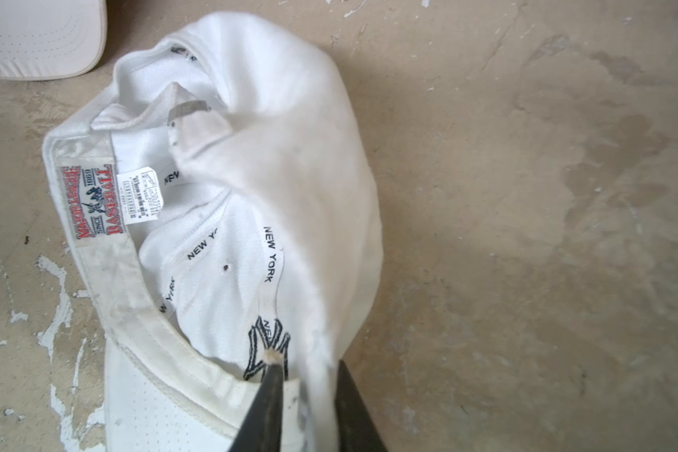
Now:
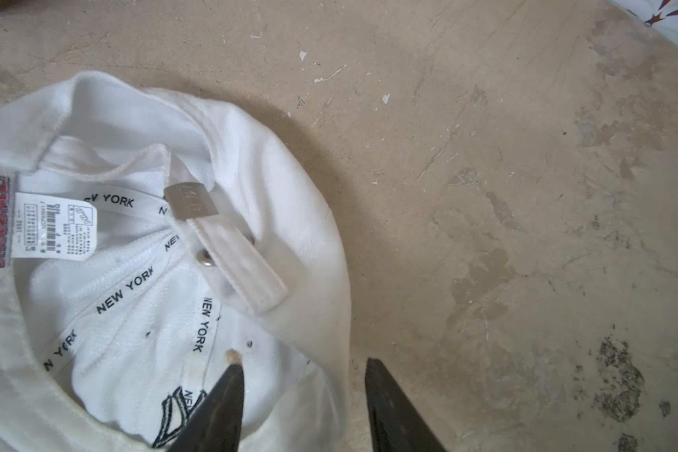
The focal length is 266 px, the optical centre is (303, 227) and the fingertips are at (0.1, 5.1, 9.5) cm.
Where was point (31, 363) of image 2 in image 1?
[149, 304]
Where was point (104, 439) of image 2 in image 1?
[203, 368]
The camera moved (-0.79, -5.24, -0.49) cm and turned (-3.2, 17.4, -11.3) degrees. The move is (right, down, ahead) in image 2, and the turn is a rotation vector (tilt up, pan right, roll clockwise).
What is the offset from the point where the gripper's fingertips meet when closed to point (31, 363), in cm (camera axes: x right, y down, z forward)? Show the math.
Same point in image 1: (149, 304)
Lens distortion: small
With the camera's turn undone = (149, 304) rotated by (3.2, -17.4, 11.3) degrees = (1, 258)
Disparity in y = 258 - 363 = -105 px
Pixels from centre = 258 - 227 = 31 px
Depth = (focal length · move down - pixels from centre · move ahead) / disparity = (266 · (-5.24) - 31 · (-0.49)) / (-105) = (-1393.84 - (-15.19)) / (-105) = -1378.65 / (-105) = 13.1 cm
Right of the camera ≈ -13.5 cm
Down from the camera ≈ 6.2 cm
From the fingertips = (right, down, depth) - fingertips = (-13.5, 6.2, 13.1) - (0.1, 5.1, 9.5) = (-13.6, 1.1, 3.6) cm
Between the fingers? no
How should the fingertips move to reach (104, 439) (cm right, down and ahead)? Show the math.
Same point in image 1: (203, 368)
Lens distortion: small
With the camera's turn undone = (203, 368) rotated by (3.2, -17.4, 11.3) degrees = (69, 341)
Disparity in y = 341 - 439 = -98 px
Pixels from centre = 341 - 227 = 114 px
Depth = (focal length · move down - pixels from centre · move ahead) / disparity = (266 · (-5.24) - 114 · (-0.49)) / (-98) = (-1393.84 - (-55.86)) / (-98) = -1337.98 / (-98) = 13.7 cm
Right of the camera ≈ -10.4 cm
Down from the camera ≈ 10.3 cm
From the fingertips = (right, down, depth) - fingertips = (-10.4, 10.3, 13.7) - (0.1, 5.1, 9.5) = (-10.5, 5.2, 4.2) cm
Between the fingers? no
